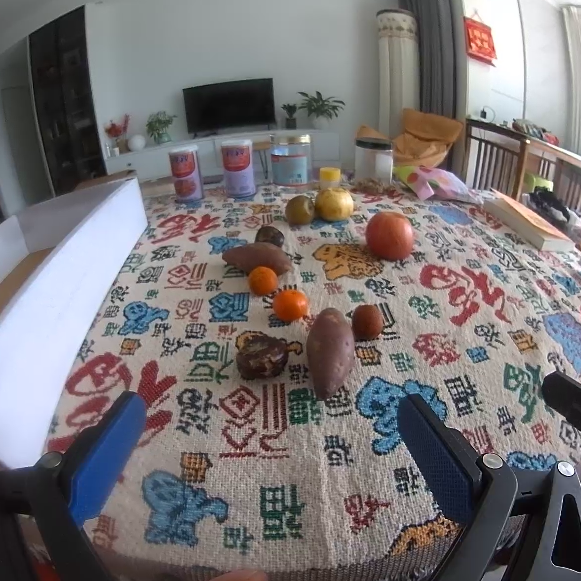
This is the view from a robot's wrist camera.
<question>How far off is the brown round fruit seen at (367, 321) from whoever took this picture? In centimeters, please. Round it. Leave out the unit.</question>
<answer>25</answer>
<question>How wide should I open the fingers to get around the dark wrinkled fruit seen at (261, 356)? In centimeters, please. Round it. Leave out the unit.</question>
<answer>4</answer>
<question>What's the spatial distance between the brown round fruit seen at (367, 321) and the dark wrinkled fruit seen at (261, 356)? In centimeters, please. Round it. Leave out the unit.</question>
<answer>10</answer>
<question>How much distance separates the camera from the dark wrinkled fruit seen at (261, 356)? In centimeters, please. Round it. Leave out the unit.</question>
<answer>22</answer>
